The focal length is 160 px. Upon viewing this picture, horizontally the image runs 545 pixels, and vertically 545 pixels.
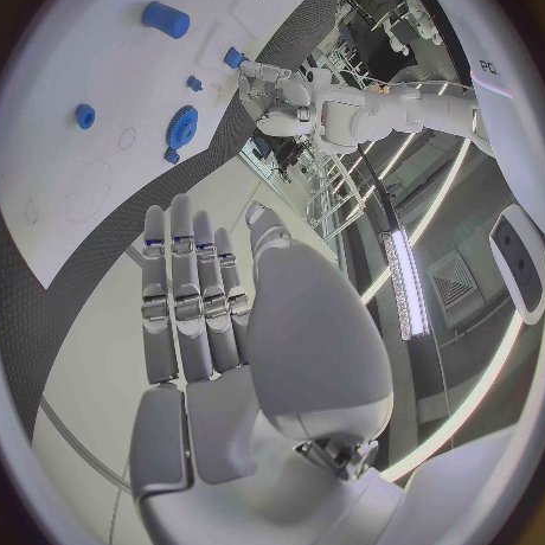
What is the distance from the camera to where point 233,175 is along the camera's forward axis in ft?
4.323

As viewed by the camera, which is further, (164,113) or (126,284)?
(126,284)

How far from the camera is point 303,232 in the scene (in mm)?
1503

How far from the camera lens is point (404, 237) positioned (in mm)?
557

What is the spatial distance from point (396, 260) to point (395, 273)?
0.153 ft

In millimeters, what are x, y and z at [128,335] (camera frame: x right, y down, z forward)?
(-917, 331, 746)

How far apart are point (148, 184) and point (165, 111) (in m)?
0.125

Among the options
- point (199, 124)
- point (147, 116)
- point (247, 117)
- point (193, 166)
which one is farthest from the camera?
point (247, 117)

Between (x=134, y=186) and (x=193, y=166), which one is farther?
(x=193, y=166)

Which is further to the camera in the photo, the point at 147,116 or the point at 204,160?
the point at 204,160

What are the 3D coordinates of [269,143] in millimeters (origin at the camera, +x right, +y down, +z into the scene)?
(-31, -1289, 1761)

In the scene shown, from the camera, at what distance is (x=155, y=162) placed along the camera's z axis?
7.73 inches

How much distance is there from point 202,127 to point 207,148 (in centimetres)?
11.9

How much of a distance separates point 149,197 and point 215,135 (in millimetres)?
218

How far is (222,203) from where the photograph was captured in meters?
1.401

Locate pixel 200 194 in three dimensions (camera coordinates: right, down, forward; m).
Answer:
(-0.609, -0.529, 1.221)

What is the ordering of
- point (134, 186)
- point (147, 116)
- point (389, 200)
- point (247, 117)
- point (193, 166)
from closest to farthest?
point (147, 116), point (134, 186), point (193, 166), point (247, 117), point (389, 200)

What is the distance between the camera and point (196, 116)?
19.4 centimetres

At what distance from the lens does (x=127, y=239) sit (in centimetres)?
24.4

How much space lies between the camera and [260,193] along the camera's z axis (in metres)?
1.456

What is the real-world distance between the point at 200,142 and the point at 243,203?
1277 millimetres

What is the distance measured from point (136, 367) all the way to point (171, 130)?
3.872ft

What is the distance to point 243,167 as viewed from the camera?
131.1cm
